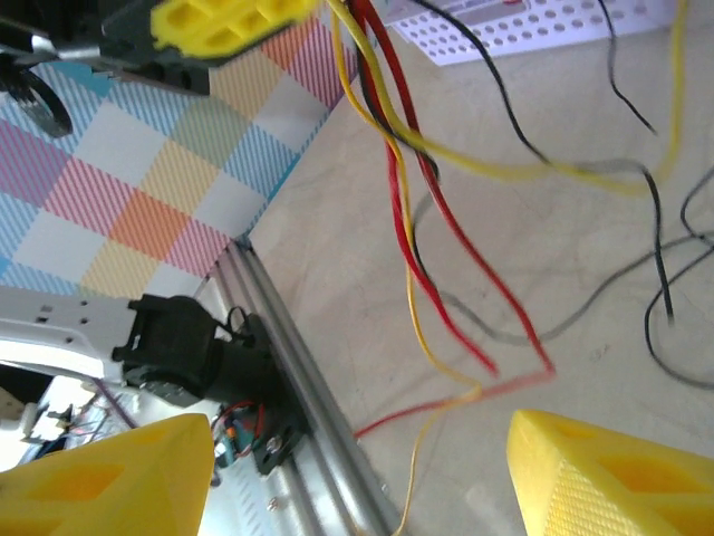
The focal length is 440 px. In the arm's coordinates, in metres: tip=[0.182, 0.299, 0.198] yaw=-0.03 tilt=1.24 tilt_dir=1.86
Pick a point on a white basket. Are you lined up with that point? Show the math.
White basket: pixel (527, 25)
Spot straight below the gripper: (638, 524)
Offset right in the image ≈ 0.059 m, ignoring height (the point only appears left of the landing spot because of the viewpoint)
Offset up in the image ≈ 0.338 m
Image right, in the arm's axes = (cos(yaw), sin(yaw)) = (cos(-0.03), sin(-0.03)) = (1.000, -0.030)
Image up, in the arm's axes = (-sin(yaw), cos(yaw)) = (0.030, 1.000)
Move = offset right × image right + offset up × image up = 0.059 × (1.000, -0.030) + 0.338 × (0.030, 1.000) = (0.069, 0.336) m
Target = tip + move = (0.182, 0.299) + (0.069, 0.336) = (0.251, 0.635) m
Distance to move = √(0.069² + 0.336²) = 0.343 m
Lined up (within 0.02 m)? 0.343 ≥ 0.02, so no
